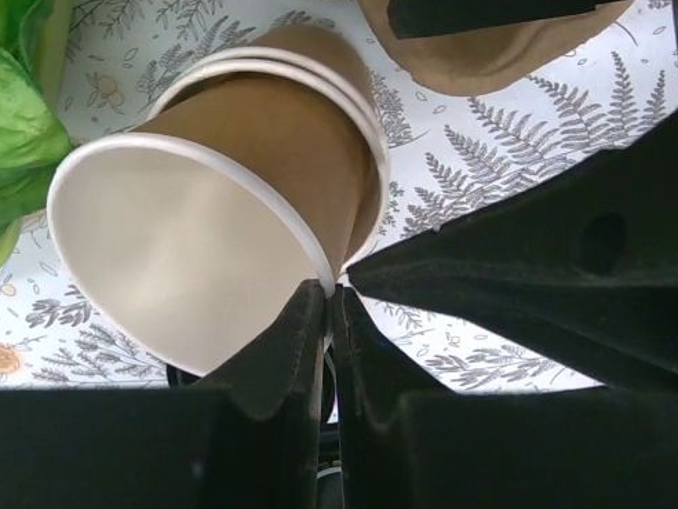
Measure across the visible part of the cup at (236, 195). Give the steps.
Real size ≈ 11.0 cm
Edges: (86, 294), (372, 108)
Apparent size = sqrt((372 - 86)^2 + (294 - 108)^2) = 341 px
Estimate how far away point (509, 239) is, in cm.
8.8
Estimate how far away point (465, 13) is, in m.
0.16
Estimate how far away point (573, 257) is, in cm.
7.4
